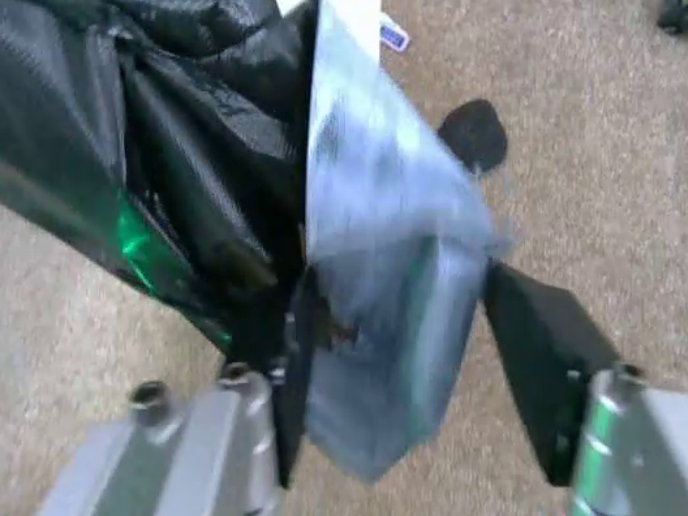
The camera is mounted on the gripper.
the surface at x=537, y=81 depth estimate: 0.422 metres
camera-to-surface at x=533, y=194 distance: 0.381 metres
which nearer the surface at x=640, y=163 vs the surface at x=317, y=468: the surface at x=317, y=468
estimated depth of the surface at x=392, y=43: 0.461 metres
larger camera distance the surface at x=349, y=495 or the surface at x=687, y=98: the surface at x=687, y=98
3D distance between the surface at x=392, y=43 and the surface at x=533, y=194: 0.193 metres
